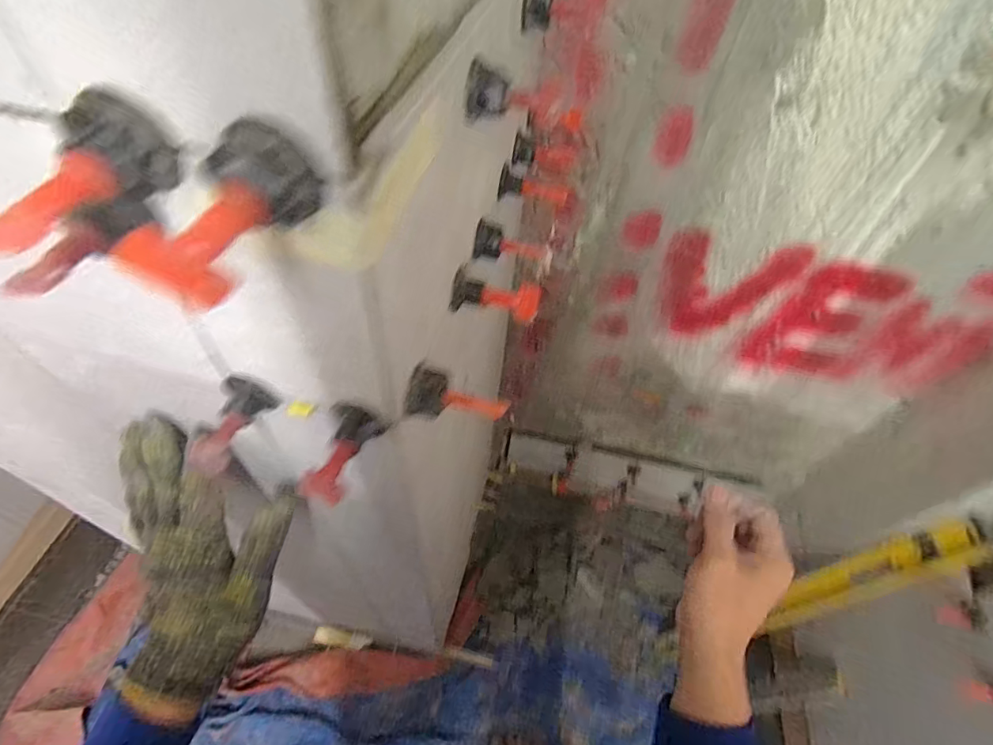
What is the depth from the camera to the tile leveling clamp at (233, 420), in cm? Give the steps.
Edges: (260, 381), (194, 463)
Real span across the line of sight ≈ 5.9 cm
Span in pixels = √((260 - 194)² + (463 - 381)²) = 105 px
Focal length ≈ 480 px
Distance = focal length × real span / span in pixels = 480 × 5.9 / 105 = 27.0 cm
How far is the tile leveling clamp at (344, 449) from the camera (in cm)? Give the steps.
Edges: (366, 406), (305, 496)
Real span across the line of sight ≈ 5.8 cm
Span in pixels = √((366 - 305)² + (496 - 406)²) = 109 px
Distance = focal length × real span / span in pixels = 480 × 5.8 / 109 = 25.5 cm
